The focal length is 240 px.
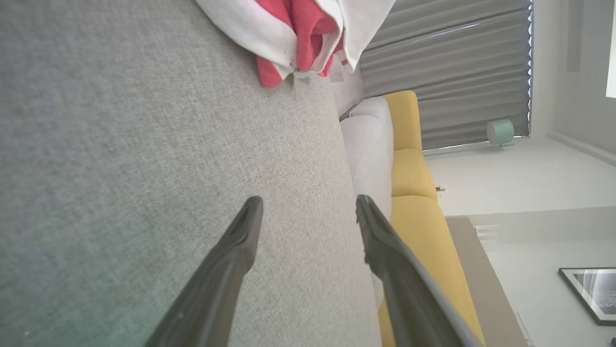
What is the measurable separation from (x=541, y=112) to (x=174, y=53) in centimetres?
421.9

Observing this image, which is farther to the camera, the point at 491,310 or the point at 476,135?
the point at 476,135

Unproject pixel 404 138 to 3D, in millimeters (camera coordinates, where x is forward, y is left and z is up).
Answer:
(2719, -1104, 529)

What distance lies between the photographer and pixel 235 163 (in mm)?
141

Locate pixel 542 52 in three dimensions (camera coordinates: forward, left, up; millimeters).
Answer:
(2657, -2798, 1584)

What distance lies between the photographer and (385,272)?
0.254 feet

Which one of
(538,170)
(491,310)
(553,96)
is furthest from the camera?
(553,96)

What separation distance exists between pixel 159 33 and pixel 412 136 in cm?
291.3

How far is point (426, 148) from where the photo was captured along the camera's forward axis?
3.522 metres

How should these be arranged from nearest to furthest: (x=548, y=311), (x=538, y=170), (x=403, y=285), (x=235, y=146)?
1. (x=403, y=285)
2. (x=235, y=146)
3. (x=548, y=311)
4. (x=538, y=170)

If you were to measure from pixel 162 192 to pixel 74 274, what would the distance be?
41 mm

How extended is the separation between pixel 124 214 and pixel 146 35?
7.7 centimetres

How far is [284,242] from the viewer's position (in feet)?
0.589

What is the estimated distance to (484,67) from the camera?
9.590 feet

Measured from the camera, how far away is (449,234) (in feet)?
4.216

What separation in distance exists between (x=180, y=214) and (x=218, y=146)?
0.042 metres

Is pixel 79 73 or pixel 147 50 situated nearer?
pixel 79 73

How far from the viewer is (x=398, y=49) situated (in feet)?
10.294

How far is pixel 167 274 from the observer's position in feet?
0.338

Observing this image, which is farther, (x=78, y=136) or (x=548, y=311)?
(x=548, y=311)

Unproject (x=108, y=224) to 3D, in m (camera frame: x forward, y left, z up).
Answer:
(0.086, 0.074, -0.015)

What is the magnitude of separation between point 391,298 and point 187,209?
96 millimetres

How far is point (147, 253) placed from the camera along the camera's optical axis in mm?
97
